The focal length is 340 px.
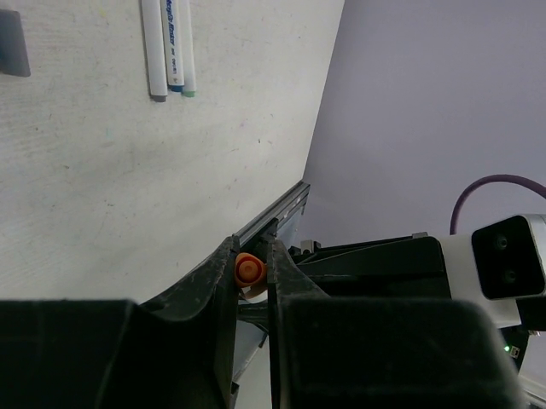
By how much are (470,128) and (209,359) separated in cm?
74.7

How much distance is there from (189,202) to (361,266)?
24.7 cm

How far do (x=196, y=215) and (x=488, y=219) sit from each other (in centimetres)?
62.5

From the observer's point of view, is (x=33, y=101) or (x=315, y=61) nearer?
(x=33, y=101)

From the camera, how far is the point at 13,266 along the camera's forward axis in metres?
0.222

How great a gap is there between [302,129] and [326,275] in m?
0.510

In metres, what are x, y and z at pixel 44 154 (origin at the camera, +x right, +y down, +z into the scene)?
(-0.143, -0.034, 0.214)

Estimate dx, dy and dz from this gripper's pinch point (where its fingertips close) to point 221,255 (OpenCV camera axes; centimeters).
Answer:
(-1.0, 0.0, -3.3)

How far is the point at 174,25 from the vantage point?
25.7 cm

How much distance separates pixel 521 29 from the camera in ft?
1.862

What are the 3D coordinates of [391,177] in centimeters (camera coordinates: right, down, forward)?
(28.8, -6.9, 77.2)

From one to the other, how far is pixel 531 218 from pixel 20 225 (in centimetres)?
29.9

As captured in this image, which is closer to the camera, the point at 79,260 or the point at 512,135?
the point at 79,260

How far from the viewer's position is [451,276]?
199 millimetres

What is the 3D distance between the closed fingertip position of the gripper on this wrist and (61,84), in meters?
0.165

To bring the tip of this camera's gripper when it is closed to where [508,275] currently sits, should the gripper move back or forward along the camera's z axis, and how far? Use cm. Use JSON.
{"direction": "forward", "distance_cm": 2.7}

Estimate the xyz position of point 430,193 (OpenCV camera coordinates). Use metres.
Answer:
(0.367, -0.031, 0.747)

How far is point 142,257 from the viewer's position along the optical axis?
0.349 m

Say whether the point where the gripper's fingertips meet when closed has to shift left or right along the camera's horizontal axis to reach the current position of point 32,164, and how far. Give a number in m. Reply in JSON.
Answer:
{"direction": "left", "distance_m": 0.142}

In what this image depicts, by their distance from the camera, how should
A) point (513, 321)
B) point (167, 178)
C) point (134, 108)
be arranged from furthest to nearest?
point (167, 178) → point (134, 108) → point (513, 321)

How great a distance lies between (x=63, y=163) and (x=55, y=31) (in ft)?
0.269

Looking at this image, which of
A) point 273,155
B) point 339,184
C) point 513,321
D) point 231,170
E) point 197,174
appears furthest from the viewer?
point 339,184

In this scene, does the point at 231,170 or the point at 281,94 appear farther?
the point at 281,94

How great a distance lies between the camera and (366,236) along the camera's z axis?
863 millimetres

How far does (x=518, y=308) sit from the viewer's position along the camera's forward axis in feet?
0.575

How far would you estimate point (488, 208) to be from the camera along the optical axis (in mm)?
693

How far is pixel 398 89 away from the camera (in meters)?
0.688
